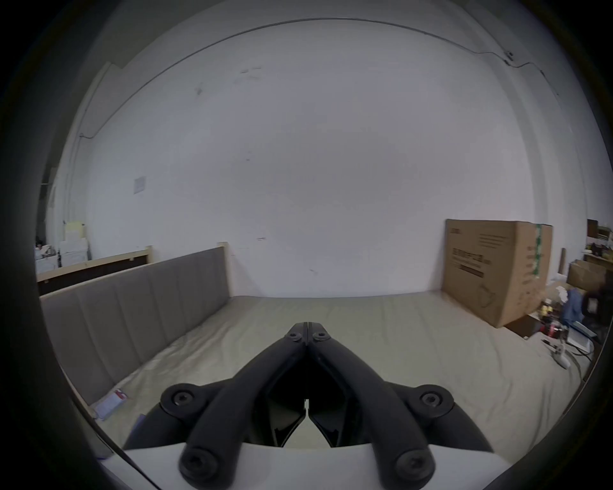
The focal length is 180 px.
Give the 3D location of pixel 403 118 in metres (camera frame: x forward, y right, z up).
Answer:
(0.922, 0.659, 0.872)

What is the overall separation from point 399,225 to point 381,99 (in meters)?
0.898

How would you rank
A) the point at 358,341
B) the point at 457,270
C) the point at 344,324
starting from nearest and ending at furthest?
the point at 358,341 < the point at 344,324 < the point at 457,270

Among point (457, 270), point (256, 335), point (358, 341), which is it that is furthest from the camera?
point (457, 270)

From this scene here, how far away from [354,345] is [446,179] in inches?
46.61

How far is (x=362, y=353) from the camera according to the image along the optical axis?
0.560 m

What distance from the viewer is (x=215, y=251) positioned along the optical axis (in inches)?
39.84

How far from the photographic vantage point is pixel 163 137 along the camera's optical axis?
1.128 metres

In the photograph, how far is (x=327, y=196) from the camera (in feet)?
3.497

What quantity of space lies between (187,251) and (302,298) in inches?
37.33

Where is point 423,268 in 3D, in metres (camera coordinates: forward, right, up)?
(1.052, 0.784, -0.156)

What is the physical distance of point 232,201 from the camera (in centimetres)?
113.5

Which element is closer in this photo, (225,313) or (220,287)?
(225,313)

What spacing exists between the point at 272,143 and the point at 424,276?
135.7 centimetres

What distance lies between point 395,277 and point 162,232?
6.047 ft

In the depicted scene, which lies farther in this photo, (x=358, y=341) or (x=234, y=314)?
(x=234, y=314)

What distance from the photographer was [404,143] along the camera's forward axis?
3.125 feet

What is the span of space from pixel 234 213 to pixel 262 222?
214 millimetres

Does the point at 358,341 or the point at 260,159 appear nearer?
the point at 358,341

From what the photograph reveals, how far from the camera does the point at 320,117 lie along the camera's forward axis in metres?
0.997

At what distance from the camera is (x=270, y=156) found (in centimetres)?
107.1

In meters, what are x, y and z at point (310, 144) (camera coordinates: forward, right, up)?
(1.031, 0.023, 0.643)

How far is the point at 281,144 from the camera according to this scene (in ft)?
3.450
